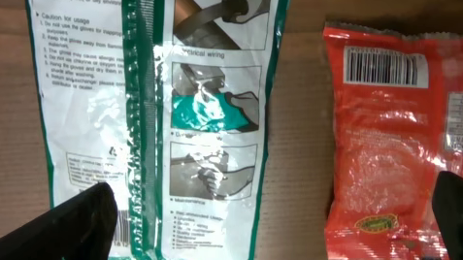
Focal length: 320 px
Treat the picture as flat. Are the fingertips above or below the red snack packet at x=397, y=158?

below

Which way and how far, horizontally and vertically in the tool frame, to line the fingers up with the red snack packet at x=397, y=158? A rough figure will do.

7 centimetres right, 4 centimetres down

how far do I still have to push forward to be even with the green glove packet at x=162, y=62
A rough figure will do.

8 centimetres

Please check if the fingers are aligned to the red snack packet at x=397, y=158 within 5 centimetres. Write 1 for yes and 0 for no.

0

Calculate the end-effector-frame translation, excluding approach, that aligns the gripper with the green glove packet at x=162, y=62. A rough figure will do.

5 centimetres left, 2 centimetres up

